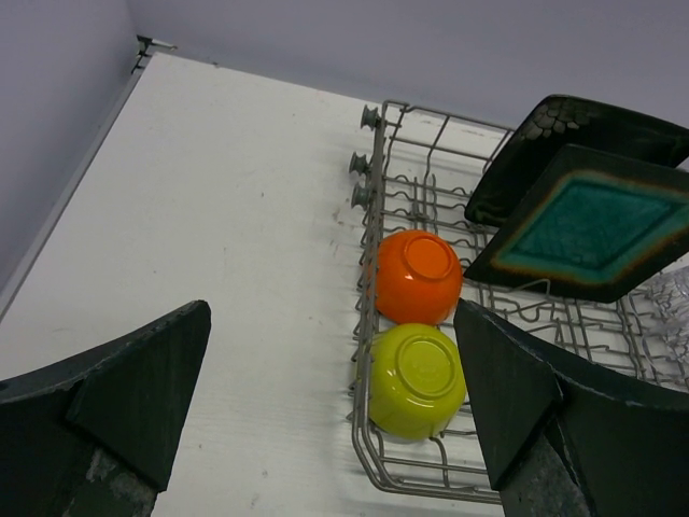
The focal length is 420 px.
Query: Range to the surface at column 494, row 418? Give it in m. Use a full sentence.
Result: Measured from the camera, the surface at column 494, row 418 is 0.108 metres away.
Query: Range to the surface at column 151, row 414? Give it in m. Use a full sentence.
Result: Measured from the camera, the surface at column 151, row 414 is 0.107 metres away.
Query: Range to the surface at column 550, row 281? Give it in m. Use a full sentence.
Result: Measured from the camera, the surface at column 550, row 281 is 0.497 metres away.
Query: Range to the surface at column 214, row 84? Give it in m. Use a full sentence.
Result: Measured from the camera, the surface at column 214, row 84 is 0.609 metres away.
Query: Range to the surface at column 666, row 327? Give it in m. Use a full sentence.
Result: Measured from the camera, the surface at column 666, row 327 is 0.507 metres away.
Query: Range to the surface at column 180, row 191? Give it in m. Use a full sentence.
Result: Measured from the camera, the surface at column 180, row 191 is 0.501 metres away.
